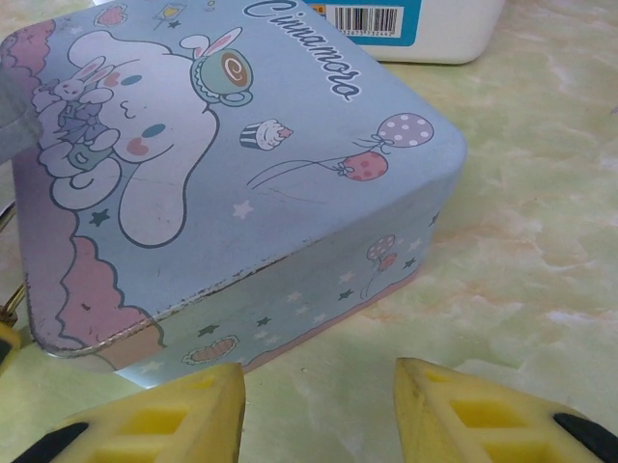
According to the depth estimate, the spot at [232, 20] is 0.16 meters from the camera.
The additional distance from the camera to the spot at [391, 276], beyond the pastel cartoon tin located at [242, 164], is 0.04 meters.
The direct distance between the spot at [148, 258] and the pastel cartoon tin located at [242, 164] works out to 0.04 meters.
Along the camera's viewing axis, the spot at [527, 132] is 0.22 meters out.
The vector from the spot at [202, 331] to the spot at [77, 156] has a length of 0.07 meters.
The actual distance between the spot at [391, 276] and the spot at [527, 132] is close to 0.14 meters.
